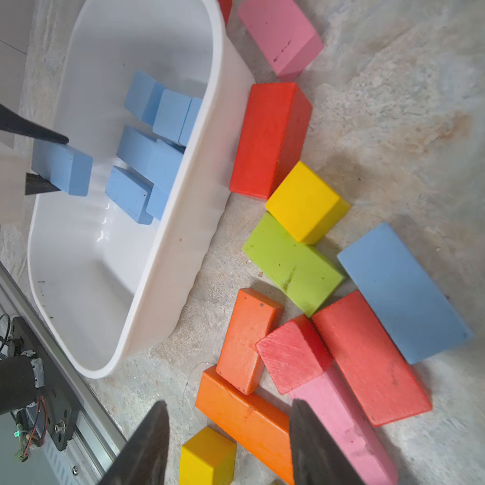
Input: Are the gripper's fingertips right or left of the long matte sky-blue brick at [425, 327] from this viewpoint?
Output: Left.
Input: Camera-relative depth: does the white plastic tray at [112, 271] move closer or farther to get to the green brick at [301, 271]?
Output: Closer.
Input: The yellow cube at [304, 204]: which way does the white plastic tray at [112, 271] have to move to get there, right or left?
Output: Right.
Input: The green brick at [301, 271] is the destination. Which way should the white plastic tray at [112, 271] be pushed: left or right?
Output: Right.
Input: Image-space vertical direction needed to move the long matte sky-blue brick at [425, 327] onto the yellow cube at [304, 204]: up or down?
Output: Up.
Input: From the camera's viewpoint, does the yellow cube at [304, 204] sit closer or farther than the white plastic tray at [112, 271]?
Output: Closer.
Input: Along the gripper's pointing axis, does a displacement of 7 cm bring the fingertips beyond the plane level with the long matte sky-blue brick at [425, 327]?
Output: Yes.
